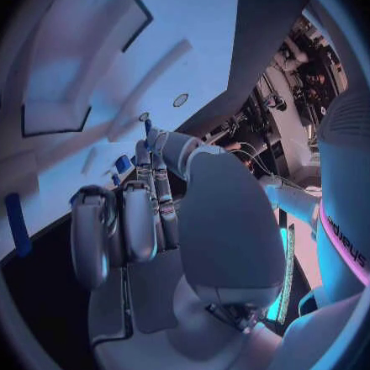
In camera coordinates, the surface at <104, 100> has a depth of 2.6 in.
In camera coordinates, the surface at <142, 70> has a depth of 2.5 in.
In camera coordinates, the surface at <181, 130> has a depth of 11.3 in.
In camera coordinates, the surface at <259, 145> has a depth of 46.8 in.
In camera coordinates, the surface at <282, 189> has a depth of 15.7 in.
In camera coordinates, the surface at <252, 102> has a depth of 18.1 in.
